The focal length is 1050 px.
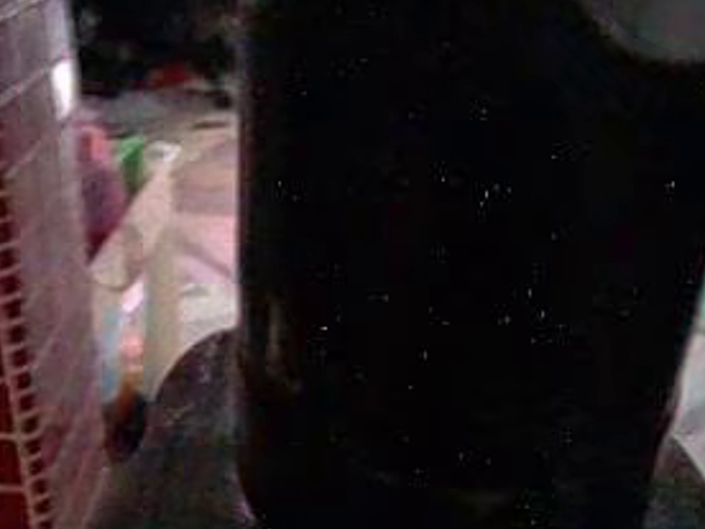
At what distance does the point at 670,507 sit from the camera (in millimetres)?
68

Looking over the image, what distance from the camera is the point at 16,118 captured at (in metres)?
0.645

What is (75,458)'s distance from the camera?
807 mm

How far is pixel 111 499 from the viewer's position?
6.9 cm

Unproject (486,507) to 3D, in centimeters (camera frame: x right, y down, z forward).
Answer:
(0.7, 1.3, 5.6)

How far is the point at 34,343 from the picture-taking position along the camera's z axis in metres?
0.694

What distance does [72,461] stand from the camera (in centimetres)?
79.8

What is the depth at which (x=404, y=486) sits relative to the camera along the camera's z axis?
56 millimetres

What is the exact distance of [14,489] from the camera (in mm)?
731

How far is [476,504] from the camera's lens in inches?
2.19
